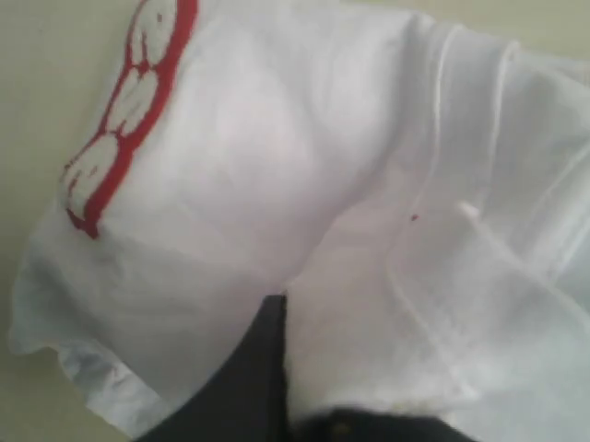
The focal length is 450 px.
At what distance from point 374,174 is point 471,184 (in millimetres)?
41

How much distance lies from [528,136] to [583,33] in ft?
0.137

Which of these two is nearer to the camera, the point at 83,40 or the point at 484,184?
the point at 484,184

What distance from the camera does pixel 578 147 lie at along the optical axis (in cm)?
16.2

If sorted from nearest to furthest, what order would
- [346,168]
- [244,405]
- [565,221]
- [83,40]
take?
[244,405] < [565,221] < [346,168] < [83,40]

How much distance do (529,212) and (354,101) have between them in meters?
0.085

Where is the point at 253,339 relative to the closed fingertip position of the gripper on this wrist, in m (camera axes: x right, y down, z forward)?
(-0.010, -0.006, -0.028)

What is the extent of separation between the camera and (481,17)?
18.9 centimetres

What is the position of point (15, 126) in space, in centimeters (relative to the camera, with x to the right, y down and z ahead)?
(-22.2, -6.2, 36.6)

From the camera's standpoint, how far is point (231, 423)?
6.4 cm

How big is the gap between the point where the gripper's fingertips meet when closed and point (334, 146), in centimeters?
10.7

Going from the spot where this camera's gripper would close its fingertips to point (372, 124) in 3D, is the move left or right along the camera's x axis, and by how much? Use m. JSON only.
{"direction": "right", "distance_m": 0.034}

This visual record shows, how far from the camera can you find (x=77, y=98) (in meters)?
0.328

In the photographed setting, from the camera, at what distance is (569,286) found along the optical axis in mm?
161

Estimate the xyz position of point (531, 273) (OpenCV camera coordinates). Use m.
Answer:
(0.085, 0.025, 0.165)

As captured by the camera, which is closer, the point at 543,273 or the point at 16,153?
the point at 543,273

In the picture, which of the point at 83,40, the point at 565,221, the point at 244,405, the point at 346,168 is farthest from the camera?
the point at 83,40

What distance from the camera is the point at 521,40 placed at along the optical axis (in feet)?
0.590

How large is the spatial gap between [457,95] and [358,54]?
4.8 centimetres

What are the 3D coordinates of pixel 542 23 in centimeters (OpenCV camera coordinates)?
(9.6, -7.0, 17.7)

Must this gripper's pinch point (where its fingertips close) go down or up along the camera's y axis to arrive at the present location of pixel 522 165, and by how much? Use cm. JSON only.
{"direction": "up", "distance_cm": 4.8}

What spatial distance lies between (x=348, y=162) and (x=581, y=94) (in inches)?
3.56

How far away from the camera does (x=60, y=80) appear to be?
0.345m

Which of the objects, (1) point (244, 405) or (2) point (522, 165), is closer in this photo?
(1) point (244, 405)

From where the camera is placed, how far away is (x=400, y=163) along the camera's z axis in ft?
0.649

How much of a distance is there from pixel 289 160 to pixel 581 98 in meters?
0.117

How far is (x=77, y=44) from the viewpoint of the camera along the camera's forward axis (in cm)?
34.3
